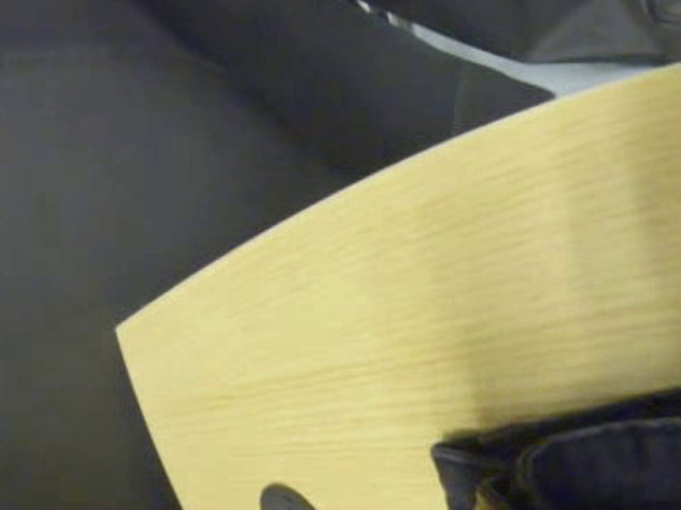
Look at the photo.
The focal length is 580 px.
The camera sees the spot at <282, 118> at a depth of 480 millimetres.
The segment joining the spot at <600, 97> and the spot at <277, 183> has a length of 341 millimetres.
The spot at <171, 157> and the spot at <90, 83> sit about 98 millimetres from each other.
The spot at <449, 412> is at a depth of 179 millimetres.
